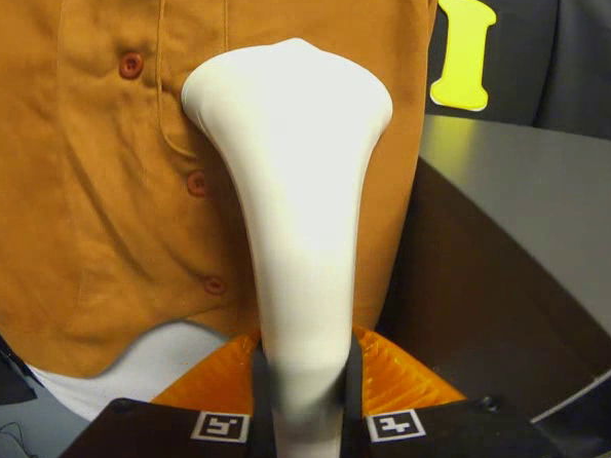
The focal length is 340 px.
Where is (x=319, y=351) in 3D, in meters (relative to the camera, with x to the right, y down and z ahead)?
(0.005, 0.051, 0.114)

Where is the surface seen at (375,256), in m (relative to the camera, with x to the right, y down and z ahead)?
(0.047, 0.022, 0.222)

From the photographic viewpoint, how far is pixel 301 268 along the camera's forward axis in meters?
0.11

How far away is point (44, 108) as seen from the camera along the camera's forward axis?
5.41 inches

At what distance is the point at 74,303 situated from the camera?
0.19 meters

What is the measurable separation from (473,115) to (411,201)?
645 millimetres

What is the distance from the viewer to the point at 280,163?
11.5cm

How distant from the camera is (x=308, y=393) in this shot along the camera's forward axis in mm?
113

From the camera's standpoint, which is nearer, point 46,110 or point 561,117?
point 46,110

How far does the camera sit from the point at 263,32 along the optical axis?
0.15 m

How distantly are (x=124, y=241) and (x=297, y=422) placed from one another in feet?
0.50

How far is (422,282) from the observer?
19.7 centimetres

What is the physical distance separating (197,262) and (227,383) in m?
0.11

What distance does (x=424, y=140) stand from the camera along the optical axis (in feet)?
0.77

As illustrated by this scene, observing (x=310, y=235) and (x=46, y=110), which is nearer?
(x=310, y=235)

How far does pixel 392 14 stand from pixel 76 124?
195 mm

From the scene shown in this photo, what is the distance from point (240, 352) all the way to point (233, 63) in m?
0.14

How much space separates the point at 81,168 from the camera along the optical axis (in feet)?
0.53

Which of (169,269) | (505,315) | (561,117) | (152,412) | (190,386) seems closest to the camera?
(152,412)

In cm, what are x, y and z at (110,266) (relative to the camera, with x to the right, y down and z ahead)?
(-12.7, 3.2, 19.3)

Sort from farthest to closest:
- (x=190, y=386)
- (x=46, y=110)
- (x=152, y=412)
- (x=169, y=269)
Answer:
(x=169, y=269) > (x=46, y=110) > (x=190, y=386) > (x=152, y=412)

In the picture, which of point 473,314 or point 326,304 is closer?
point 326,304

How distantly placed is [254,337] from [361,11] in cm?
19.7
